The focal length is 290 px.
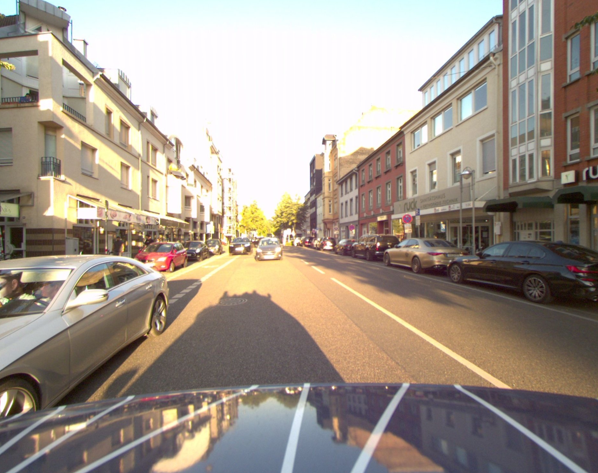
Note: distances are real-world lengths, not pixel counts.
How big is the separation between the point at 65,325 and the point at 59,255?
1378 cm

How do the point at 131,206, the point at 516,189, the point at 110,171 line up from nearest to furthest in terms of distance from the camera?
the point at 516,189 < the point at 110,171 < the point at 131,206

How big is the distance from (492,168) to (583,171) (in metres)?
4.51

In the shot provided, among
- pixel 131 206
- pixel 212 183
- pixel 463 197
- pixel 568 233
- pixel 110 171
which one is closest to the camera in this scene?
pixel 568 233

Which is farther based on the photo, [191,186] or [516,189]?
[191,186]

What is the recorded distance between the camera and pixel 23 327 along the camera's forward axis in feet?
9.31

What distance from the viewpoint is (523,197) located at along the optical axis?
1178 centimetres

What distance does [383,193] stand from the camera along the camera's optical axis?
27.0 m

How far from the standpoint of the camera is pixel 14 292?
3545 millimetres

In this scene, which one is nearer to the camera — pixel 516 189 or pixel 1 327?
pixel 1 327

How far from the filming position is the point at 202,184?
1680 inches

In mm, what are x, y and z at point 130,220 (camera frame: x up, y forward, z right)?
(939, 17349, -9780)

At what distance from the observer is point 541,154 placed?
10.8 meters

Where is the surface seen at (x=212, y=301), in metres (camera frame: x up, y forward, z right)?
(-1.70, 7.71, -2.25)

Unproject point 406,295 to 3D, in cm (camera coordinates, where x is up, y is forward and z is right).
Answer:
(-160, 782, 291)

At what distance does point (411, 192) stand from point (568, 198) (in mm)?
12945

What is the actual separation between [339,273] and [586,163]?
9344 mm

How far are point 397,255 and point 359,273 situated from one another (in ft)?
8.09

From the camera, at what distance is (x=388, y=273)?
495 inches

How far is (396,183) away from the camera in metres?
24.2

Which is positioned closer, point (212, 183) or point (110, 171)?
point (110, 171)

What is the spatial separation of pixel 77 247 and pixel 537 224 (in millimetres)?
19930

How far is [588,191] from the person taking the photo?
8317 mm
